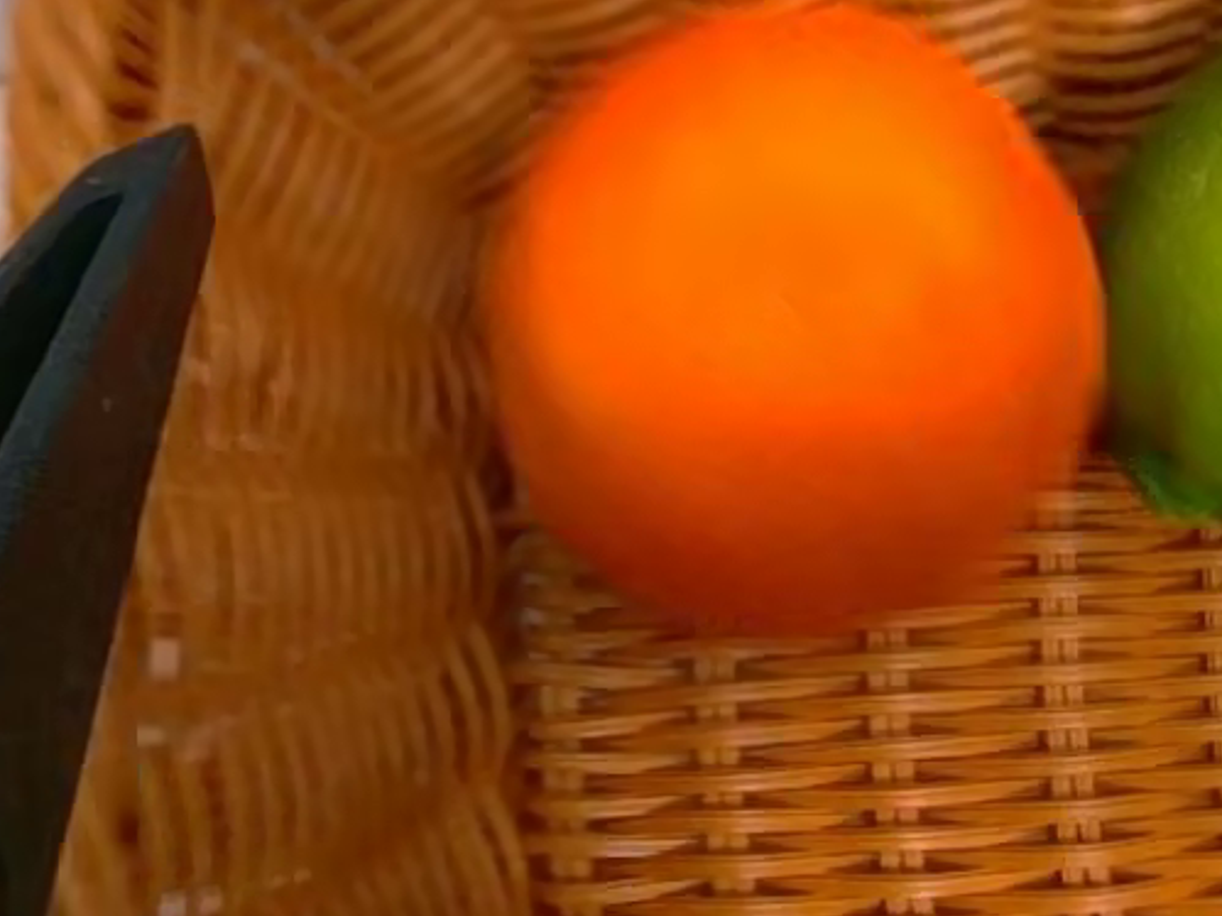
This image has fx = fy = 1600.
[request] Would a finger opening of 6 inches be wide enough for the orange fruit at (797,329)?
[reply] Yes.
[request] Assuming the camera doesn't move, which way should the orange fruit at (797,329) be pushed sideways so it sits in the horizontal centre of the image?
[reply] left
